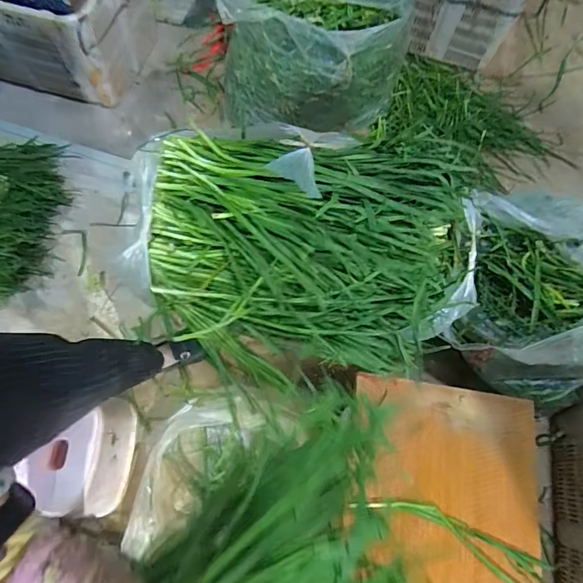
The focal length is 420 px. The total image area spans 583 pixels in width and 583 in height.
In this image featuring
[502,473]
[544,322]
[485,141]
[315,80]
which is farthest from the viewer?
[485,141]

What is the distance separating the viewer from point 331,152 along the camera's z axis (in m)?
0.700

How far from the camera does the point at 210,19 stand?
1.422m

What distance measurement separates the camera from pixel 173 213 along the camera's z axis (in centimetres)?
73.2

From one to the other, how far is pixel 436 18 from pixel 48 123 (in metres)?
1.286

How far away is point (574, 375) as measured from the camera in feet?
3.020

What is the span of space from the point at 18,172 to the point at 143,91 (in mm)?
465

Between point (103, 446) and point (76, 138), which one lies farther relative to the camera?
point (76, 138)

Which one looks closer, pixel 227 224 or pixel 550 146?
pixel 227 224

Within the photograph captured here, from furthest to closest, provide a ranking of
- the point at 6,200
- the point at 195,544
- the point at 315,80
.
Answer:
the point at 6,200, the point at 315,80, the point at 195,544

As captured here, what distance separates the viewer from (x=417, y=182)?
698 millimetres

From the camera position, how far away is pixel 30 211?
48.09 inches

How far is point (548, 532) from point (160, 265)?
1.093m

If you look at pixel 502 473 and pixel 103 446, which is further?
pixel 103 446

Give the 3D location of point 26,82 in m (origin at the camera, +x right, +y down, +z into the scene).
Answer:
(-0.878, -0.693, 1.372)

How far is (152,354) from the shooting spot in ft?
3.100

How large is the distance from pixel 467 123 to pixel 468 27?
11.13 inches

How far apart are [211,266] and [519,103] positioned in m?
1.256

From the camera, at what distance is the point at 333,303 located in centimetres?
69.9

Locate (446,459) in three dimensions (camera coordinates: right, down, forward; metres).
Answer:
(0.297, 0.323, 0.806)

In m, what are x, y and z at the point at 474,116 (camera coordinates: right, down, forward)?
(0.582, -0.557, 1.338)

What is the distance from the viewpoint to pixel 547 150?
4.591ft

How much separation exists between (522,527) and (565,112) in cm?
145.9
